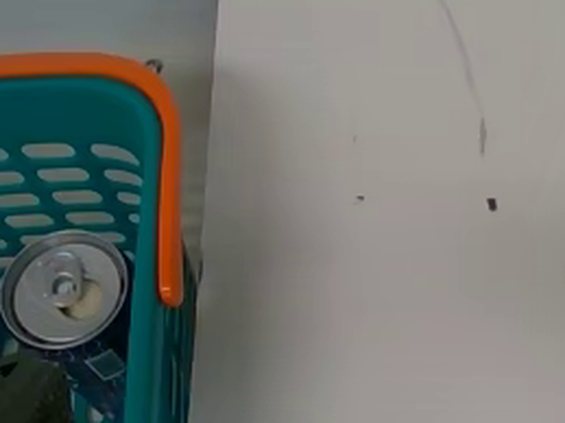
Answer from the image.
Query: Depth check: which is nearer the camera, the surface at (160, 262) or the surface at (518, 153)?
Result: The surface at (160, 262) is closer to the camera.
Query: what is distance of the silver-topped can near (64, 291) to the camera
Roughly is fine.
Result: The depth is 36 cm.
Query: From this vantage point, how far off is the surface at (306, 293)? Roughly is fine.
Result: Maybe 36 cm.
Query: What is the depth value of the surface at (557, 293)? Roughly is fine.
Result: Close to 34 cm.
Query: Depth to the surface at (454, 190), please. Roughly is fine.
Result: The camera is 37 cm from the surface at (454, 190).
Query: Give me the range from the camera to the surface at (382, 352). Roughly is fine.
Result: 34 cm.
Query: In this picture, how far from the camera is the surface at (94, 68)? Roughly is fine.
Result: 37 cm or so.
